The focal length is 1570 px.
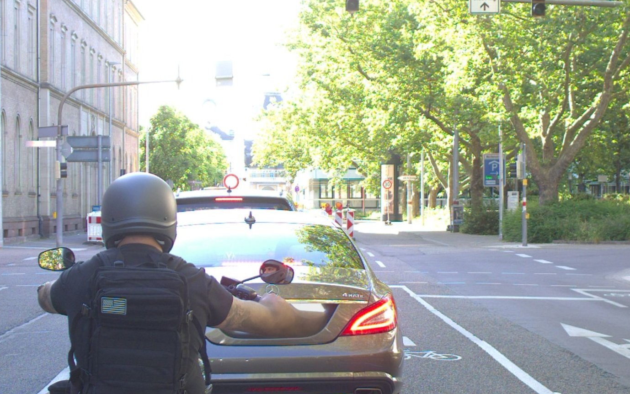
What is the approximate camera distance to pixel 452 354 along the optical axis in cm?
1552

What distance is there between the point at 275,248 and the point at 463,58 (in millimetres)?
48877

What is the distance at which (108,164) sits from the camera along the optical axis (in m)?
77.2

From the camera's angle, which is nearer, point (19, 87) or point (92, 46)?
point (19, 87)

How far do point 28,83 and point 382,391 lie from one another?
155 ft

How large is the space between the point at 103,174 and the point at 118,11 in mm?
10434

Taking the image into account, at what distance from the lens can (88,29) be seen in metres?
68.7

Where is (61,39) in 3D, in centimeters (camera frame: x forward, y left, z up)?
(6071, 981, 606)

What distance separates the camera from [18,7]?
53.7 meters

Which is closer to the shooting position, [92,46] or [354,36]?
[92,46]

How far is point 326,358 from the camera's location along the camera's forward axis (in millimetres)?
9343

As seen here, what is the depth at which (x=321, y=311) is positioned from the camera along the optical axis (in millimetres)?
9350

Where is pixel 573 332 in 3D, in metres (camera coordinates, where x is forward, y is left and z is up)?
(18.51, -3.04, -1.58)

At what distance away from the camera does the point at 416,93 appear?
237 ft

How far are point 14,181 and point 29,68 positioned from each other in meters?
7.75

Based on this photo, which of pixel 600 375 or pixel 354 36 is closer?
pixel 600 375

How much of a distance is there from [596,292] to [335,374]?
1784 centimetres

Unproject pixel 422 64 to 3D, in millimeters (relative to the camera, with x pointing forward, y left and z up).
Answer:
(70902, -4837, 5925)

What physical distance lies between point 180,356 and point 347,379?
176 inches

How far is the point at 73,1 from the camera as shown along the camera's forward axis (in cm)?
6434

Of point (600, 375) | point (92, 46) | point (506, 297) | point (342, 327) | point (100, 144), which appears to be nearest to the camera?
point (342, 327)

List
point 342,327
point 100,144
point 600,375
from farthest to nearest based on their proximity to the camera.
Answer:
point 100,144
point 600,375
point 342,327

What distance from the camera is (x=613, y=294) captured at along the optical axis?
1044 inches
